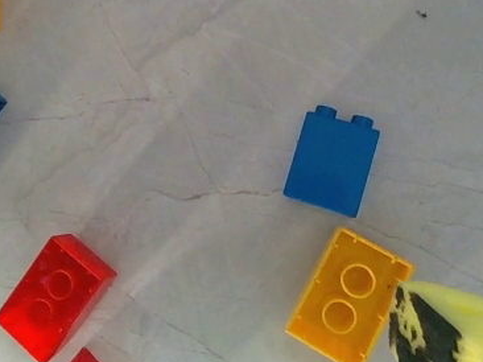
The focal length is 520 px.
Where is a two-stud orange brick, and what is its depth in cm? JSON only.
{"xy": [349, 300], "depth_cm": 20.6}
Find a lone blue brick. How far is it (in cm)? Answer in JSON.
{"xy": [333, 161], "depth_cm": 22.0}
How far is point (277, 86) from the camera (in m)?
0.246
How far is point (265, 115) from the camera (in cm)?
24.5
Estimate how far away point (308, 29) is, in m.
0.246
